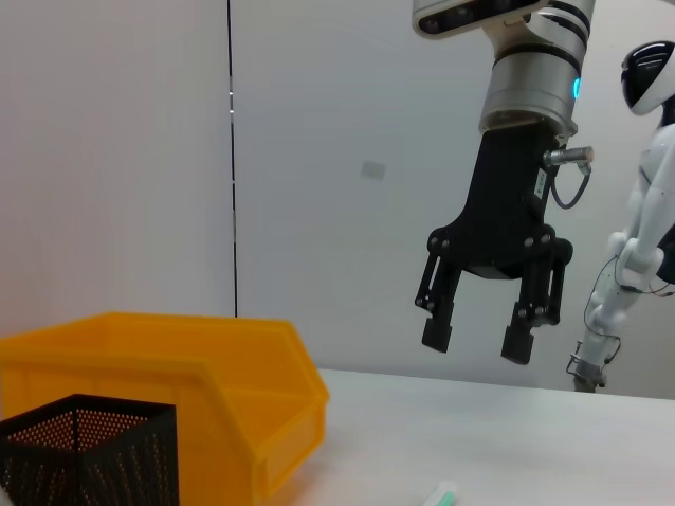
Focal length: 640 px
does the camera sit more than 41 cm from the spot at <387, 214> yep
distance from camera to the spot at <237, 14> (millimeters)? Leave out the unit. 854
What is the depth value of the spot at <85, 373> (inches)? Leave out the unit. 17.2
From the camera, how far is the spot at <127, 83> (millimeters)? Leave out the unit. 678
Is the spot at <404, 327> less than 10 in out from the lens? nope
